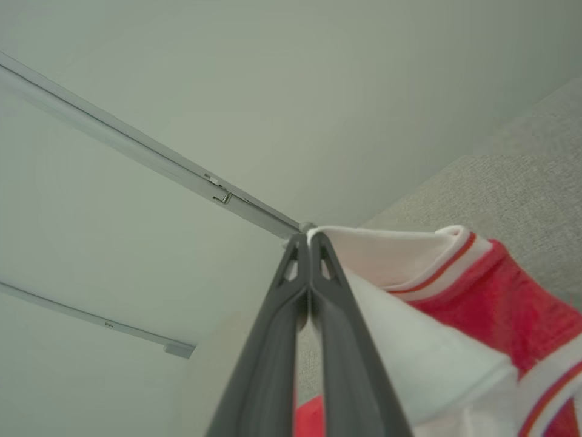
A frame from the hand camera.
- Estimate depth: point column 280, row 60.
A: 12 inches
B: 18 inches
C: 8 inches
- B
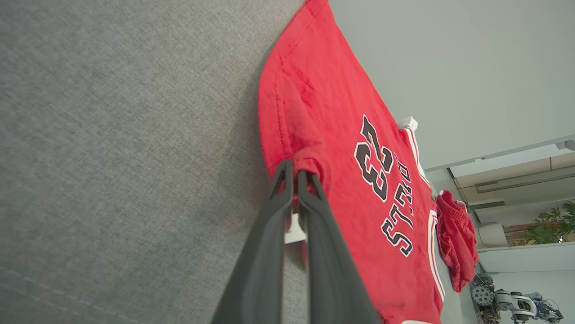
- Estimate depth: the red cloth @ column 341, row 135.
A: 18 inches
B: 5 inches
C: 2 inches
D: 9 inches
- D
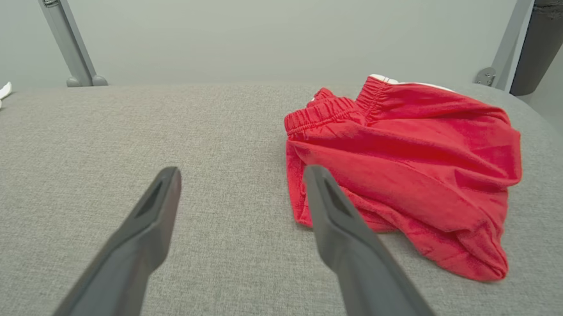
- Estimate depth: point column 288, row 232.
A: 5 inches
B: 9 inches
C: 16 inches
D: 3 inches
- B
